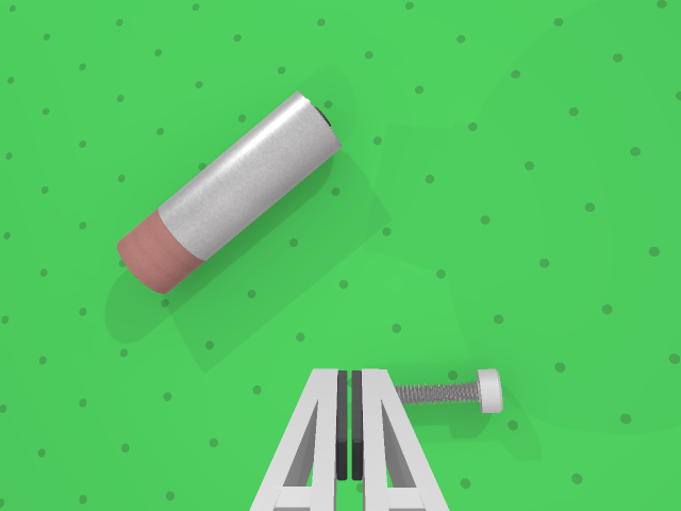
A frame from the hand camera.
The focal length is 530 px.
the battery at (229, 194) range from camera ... 15.0 cm.
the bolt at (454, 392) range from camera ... 14.3 cm.
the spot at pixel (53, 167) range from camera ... 18.5 cm.
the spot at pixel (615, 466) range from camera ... 14.0 cm.
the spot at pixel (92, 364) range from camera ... 17.1 cm.
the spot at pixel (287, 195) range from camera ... 16.8 cm.
